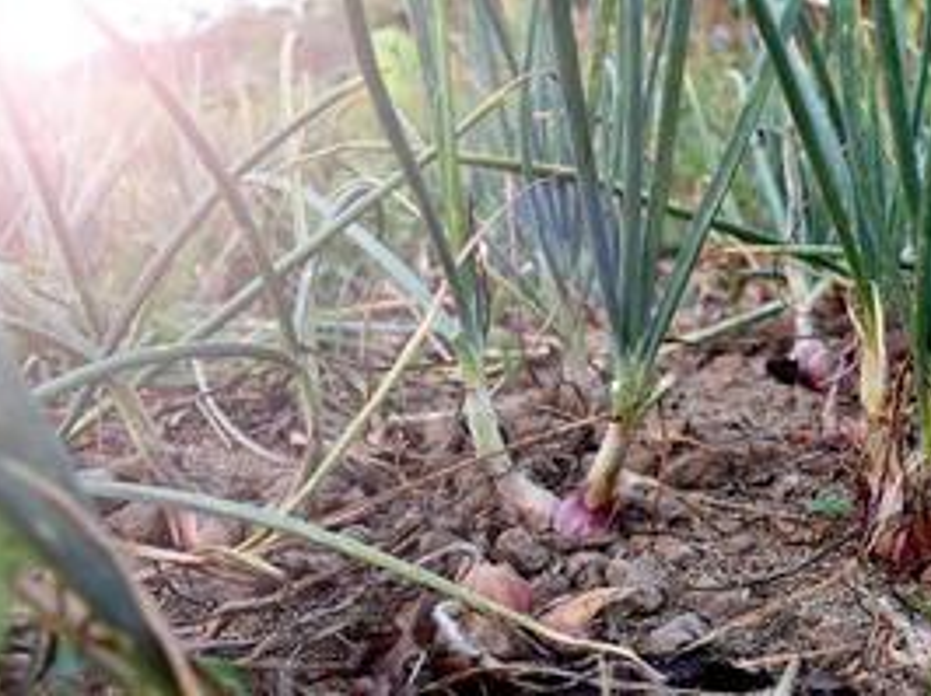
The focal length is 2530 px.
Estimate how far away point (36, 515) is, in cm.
59.4
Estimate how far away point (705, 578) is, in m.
0.969
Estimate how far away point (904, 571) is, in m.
0.950
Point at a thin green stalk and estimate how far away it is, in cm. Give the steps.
Pixel: (365, 557)
Edges: (85, 480), (659, 676)
Span in the image = √((659 − 85)² + (676 − 480)²) = 607 px
Physical span ≈ 19.3 cm
Distance from the camera = focal length × physical span / span in the image = 2530 × 19.3 / 607 = 80.4 cm
